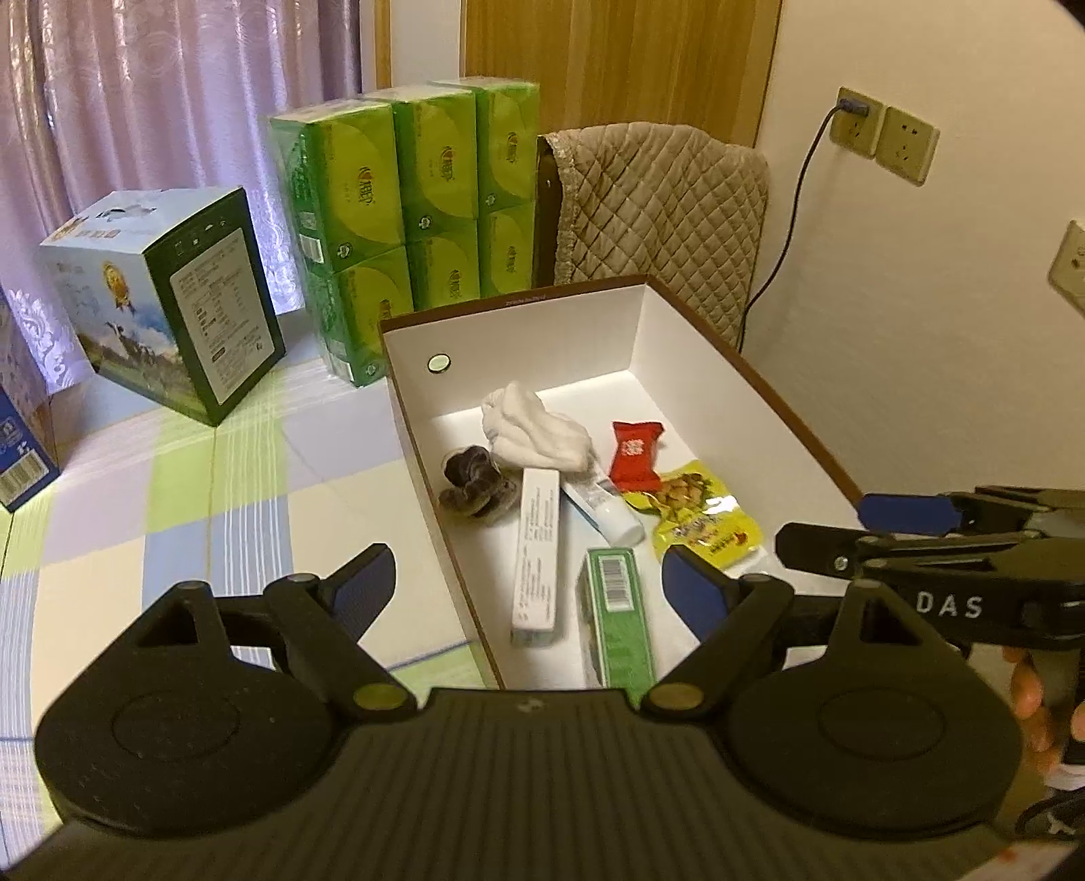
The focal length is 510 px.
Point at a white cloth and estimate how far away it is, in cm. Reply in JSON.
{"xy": [525, 436], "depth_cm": 38.1}
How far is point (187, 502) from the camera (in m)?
0.377
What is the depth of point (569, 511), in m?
0.398
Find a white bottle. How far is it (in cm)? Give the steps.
Location: (589, 490)
Opposite edges: (588, 519), (619, 492)
Apparent span = sqrt((619 - 588)**2 + (519 - 492)**2) = 41 px
Physical span ~ 3.2 cm
Distance from the camera = focal length * physical span / apparent span = 510 * 3.2 / 41 = 39.8 cm
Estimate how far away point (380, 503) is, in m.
0.397
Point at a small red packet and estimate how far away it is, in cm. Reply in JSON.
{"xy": [630, 469], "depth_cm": 40.8}
